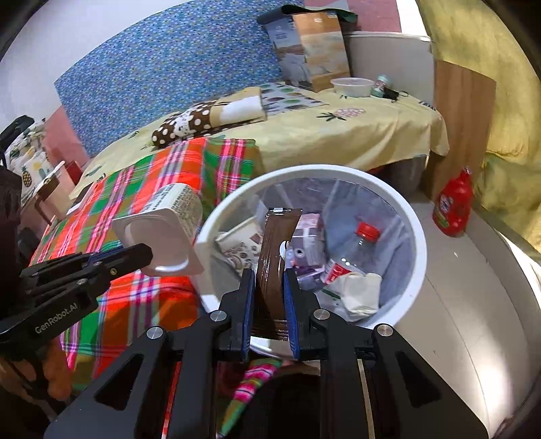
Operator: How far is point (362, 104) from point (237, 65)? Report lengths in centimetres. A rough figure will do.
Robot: Approx. 94 cm.
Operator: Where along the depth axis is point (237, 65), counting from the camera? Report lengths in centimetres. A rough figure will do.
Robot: Approx. 111 cm.
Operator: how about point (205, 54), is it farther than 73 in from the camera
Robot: No.
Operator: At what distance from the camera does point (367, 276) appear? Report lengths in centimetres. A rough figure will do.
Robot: Approx. 18 cm.
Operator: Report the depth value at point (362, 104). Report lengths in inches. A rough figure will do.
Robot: Approx. 27 in.
